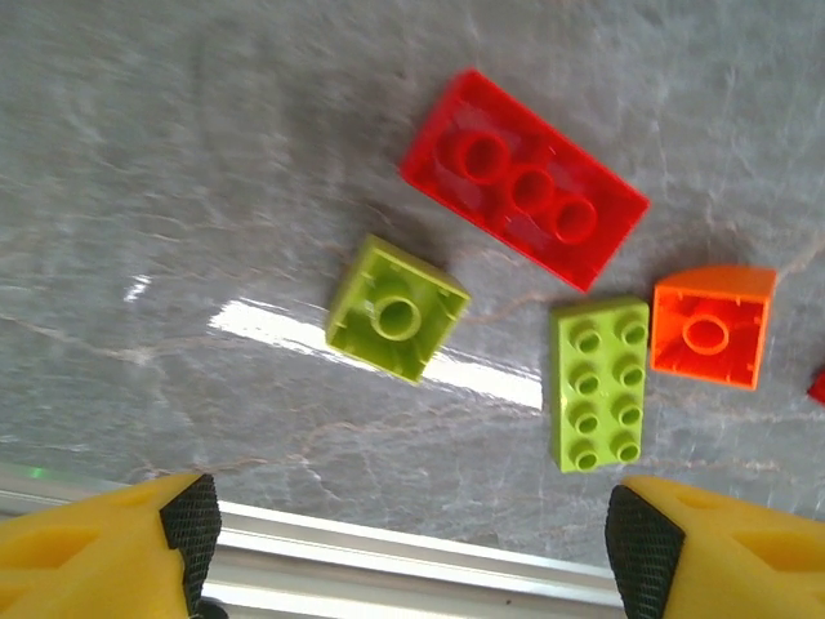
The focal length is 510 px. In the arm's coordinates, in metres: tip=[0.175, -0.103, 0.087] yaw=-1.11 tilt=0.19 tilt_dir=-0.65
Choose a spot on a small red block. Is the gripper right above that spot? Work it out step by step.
Small red block: pixel (485, 157)
Going straight down, the gripper lands at: (378, 360)
Gap right in the picture ≈ 0.031 m
Gap up in the picture ≈ 0.055 m
Picture right, in the arm's axes = (cos(yaw), sin(yaw)) = (cos(-1.11), sin(-1.11)) = (0.445, -0.896)
Picture up, in the arm's axes = (-sin(yaw), cos(yaw)) = (0.896, 0.445)
Move = gap right * picture right + gap up * picture up = 0.031 * (0.445, -0.896) + 0.055 * (0.896, 0.445) = (0.063, -0.003) m
Target = tip + move = (0.175, -0.103) + (0.063, -0.003) = (0.238, -0.106) m
Length of the move = sqrt(0.063^2 + (-0.003)^2) = 0.063 m
Lined up (within 0.02 m)? 0.063 >= 0.02, so no
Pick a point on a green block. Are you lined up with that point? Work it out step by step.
Green block: pixel (600, 338)
Going straight down, the gripper lands at: (378, 360)
Gap right in the picture ≈ 0.075 m
Gap up in the picture ≈ -0.005 m, after correcting for the viewing angle (in raw pixels, the point is above the landing spot)
Picture right, in the arm's axes = (cos(yaw), sin(yaw)) = (cos(-1.11), sin(-1.11)) = (0.445, -0.896)
Picture up, in the arm's axes = (-sin(yaw), cos(yaw)) = (0.896, 0.445)
Move = gap right * picture right + gap up * picture up = 0.075 * (0.445, -0.896) + (-0.005) * (0.896, 0.445) = (0.029, -0.069) m
Target = tip + move = (0.175, -0.103) + (0.029, -0.069) = (0.204, -0.172) m
Length of the move = sqrt(0.029^2 + (-0.069)^2) = 0.075 m
Lined up (within 0.02 m)? 0.075 >= 0.02, so no
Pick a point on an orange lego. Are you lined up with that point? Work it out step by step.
Orange lego: pixel (712, 310)
Going straight down, the gripper lands at: (378, 360)
Gap right in the picture ≈ 0.108 m
Gap up in the picture ≈ 0.006 m
Picture right, in the arm's axes = (cos(yaw), sin(yaw)) = (cos(-1.11), sin(-1.11)) = (0.445, -0.896)
Picture up, in the arm's axes = (-sin(yaw), cos(yaw)) = (0.896, 0.445)
Move = gap right * picture right + gap up * picture up = 0.108 * (0.445, -0.896) + 0.006 * (0.896, 0.445) = (0.053, -0.094) m
Target = tip + move = (0.175, -0.103) + (0.053, -0.094) = (0.228, -0.197) m
Length of the move = sqrt(0.053^2 + (-0.094)^2) = 0.108 m
Lined up (within 0.02 m)? 0.108 >= 0.02, so no
